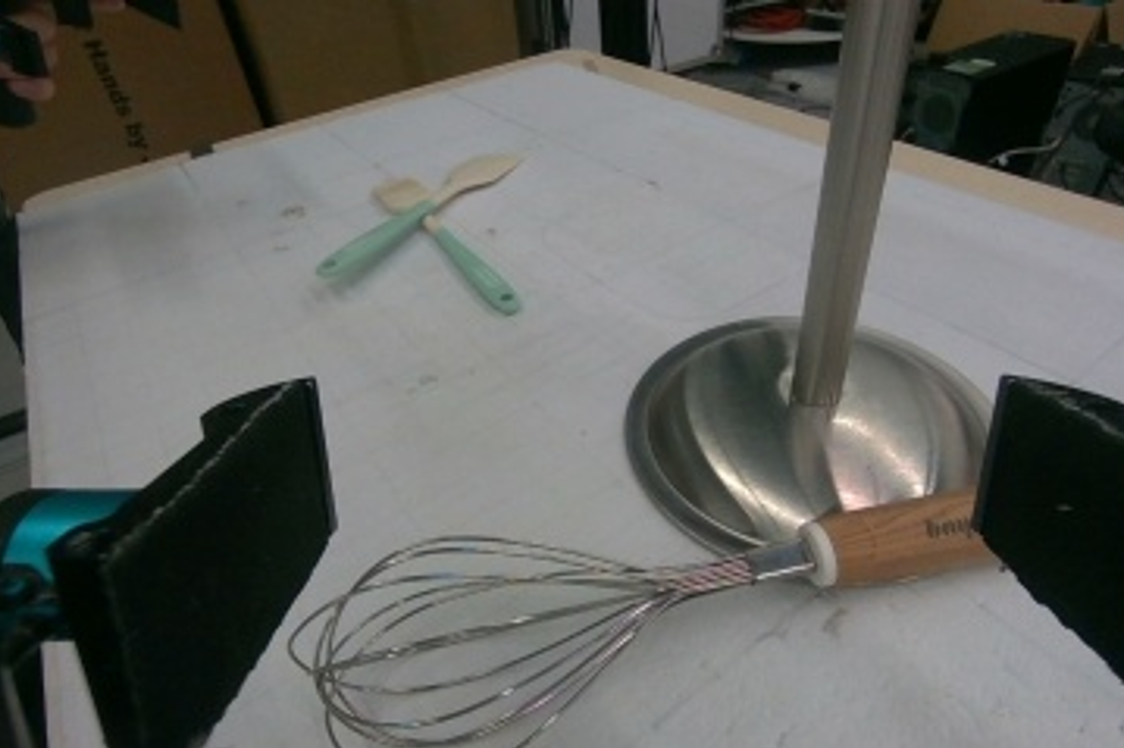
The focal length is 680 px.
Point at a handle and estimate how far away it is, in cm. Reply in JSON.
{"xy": [900, 539], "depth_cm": 20.4}
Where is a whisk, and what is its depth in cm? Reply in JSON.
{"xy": [499, 618], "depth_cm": 22.0}
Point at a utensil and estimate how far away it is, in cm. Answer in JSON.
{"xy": [489, 167], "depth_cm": 50.7}
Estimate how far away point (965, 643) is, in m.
0.201
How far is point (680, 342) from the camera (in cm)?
32.5
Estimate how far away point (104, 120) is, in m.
1.623
